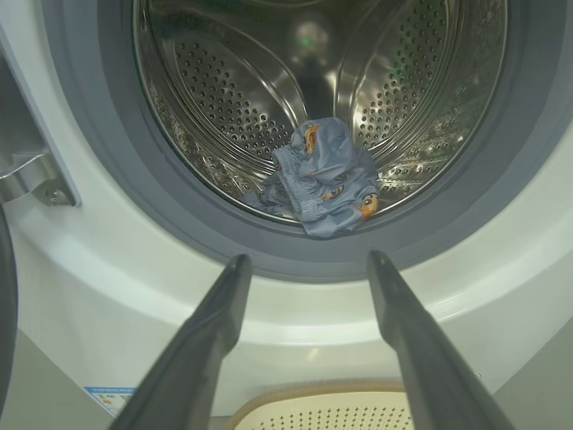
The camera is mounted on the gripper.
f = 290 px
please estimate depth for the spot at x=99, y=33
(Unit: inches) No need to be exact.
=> 6 in
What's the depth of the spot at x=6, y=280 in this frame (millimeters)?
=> 179 mm
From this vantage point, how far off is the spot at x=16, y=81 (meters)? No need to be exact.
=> 0.16 m
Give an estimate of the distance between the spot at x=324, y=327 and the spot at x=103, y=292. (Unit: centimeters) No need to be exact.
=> 20 cm
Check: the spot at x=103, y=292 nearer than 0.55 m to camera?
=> yep
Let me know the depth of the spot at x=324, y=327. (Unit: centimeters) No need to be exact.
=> 31 cm
